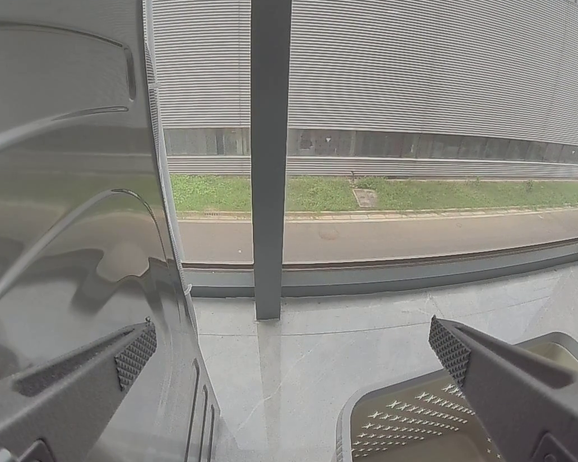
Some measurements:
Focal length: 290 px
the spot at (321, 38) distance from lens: 53.3 centimetres
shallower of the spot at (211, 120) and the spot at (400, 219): The spot at (211, 120)
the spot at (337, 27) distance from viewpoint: 51.9 centimetres
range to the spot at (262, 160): 52.4 centimetres
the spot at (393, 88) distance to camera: 60.5 centimetres
